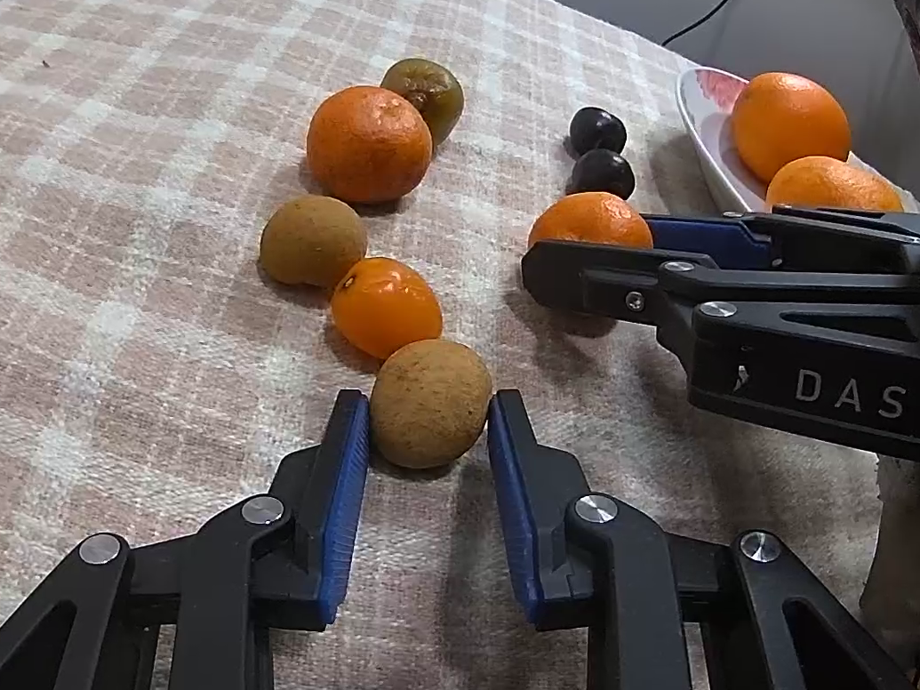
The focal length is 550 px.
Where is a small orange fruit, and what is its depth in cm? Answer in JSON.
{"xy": [387, 306], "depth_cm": 12.7}
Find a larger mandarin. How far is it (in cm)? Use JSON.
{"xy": [370, 142], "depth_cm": 15.5}
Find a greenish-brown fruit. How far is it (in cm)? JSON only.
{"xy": [425, 97], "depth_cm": 18.2}
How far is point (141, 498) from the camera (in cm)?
9.8
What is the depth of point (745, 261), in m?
0.149
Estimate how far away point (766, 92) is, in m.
0.234
